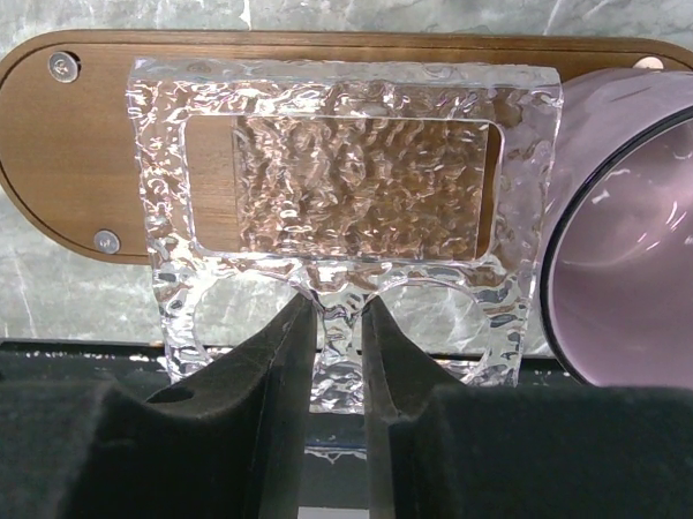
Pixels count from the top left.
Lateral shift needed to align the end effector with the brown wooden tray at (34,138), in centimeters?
Left: 13.1 centimeters.

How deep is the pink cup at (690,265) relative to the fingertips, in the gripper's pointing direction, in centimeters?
About 2.8 centimeters.

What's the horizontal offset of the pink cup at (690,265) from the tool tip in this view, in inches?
Right: 5.0 inches.

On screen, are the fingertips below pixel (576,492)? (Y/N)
N.

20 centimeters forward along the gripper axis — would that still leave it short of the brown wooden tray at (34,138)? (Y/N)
N.

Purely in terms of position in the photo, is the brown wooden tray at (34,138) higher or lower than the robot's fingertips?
Higher.

